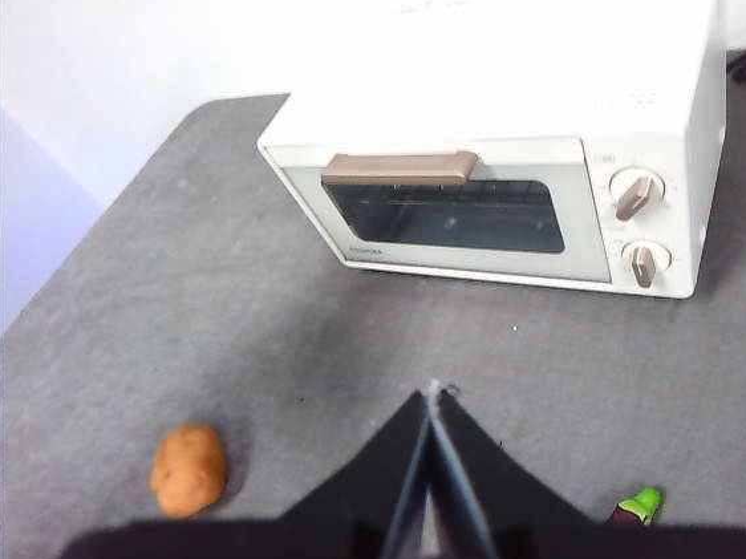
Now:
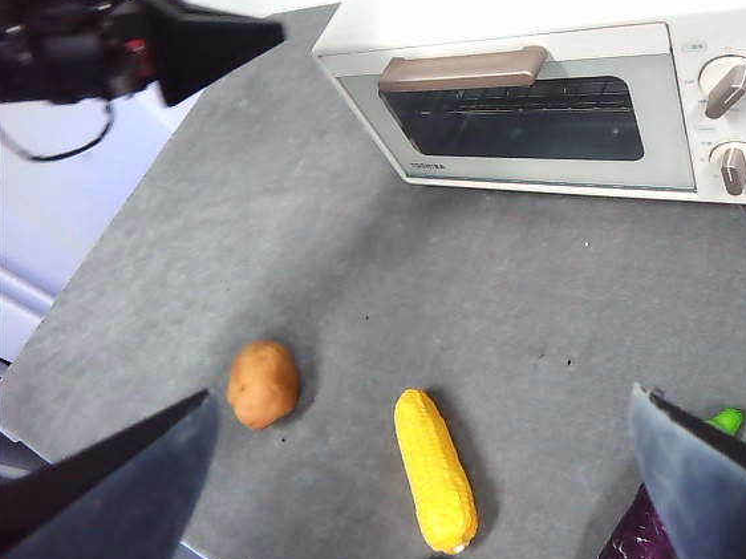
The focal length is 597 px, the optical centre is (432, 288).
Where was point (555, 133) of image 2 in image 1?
[485, 226]
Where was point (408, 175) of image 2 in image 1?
[346, 259]
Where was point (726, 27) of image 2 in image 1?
[630, 145]
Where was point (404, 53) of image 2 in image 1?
[347, 150]
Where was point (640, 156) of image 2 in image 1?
[561, 249]
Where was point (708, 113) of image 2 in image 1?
[618, 216]
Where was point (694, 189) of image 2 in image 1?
[610, 281]
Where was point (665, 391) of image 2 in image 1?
[590, 471]
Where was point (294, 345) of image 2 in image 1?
[223, 429]
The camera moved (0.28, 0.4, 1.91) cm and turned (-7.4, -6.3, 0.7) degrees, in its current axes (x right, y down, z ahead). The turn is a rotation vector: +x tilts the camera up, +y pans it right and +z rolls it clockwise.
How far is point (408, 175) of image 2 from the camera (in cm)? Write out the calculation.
In image 1: (346, 259)
Lens distortion: small
Without the rotation = (346, 259) rotated by (7.4, 6.3, -0.7) degrees = (411, 182)
Shift in y = 182 - 175 = 7 px, too small to triangulate
Estimated depth ~ 62.6 cm
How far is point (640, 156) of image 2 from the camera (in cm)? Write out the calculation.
In image 1: (561, 249)
Lens distortion: small
Without the rotation = (561, 249) rotated by (7.4, 6.3, -0.7) degrees = (634, 166)
Shift in y = 166 - 156 = 10 px
Pixels from centre = 166 - 288 = -122 px
Depth = (focal length * move down - pixels from centre * move ahead) / shift = (597 * 0.4 - (-122) * 1.91) / 10 = (238.8 - (-233.02)) / 10 = 471.82 / 10 = 47.2 cm
